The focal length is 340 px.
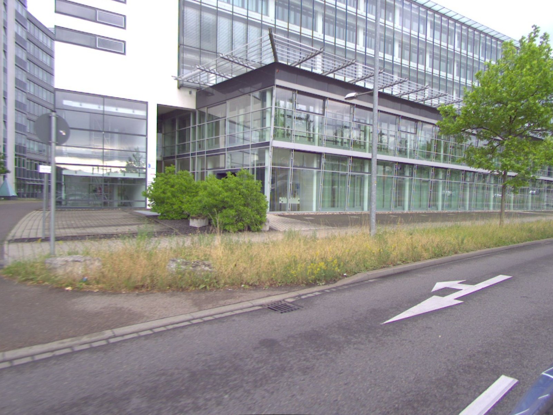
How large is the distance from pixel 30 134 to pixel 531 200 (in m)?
80.4

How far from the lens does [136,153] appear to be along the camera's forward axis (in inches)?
1080

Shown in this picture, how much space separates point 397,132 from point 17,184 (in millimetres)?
64213

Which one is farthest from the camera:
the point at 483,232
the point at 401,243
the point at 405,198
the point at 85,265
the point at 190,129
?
the point at 405,198

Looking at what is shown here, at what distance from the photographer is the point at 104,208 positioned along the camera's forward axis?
23.9 m

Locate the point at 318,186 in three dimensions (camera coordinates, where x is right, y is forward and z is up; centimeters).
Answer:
(292, 2364, 136)

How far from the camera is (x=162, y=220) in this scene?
609 inches

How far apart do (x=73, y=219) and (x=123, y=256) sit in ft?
38.3

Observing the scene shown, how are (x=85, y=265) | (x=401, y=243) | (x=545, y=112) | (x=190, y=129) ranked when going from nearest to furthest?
1. (x=85, y=265)
2. (x=401, y=243)
3. (x=545, y=112)
4. (x=190, y=129)

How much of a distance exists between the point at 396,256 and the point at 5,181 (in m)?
57.1

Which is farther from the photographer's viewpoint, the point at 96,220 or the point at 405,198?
the point at 405,198

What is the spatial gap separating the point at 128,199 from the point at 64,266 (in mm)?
24419

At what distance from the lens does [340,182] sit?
2564 centimetres

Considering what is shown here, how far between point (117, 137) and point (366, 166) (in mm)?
19173

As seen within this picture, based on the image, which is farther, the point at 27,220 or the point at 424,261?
the point at 27,220

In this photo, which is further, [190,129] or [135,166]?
[190,129]

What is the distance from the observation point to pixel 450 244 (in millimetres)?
10254

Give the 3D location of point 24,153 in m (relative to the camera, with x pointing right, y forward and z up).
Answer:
(-42.69, 58.24, 8.80)

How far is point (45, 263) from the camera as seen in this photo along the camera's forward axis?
6314 millimetres

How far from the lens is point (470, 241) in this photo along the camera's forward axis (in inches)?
465

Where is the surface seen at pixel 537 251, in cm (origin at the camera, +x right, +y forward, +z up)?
(883, 1159, -142)

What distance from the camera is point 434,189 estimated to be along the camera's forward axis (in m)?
32.2

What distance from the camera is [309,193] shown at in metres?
24.6
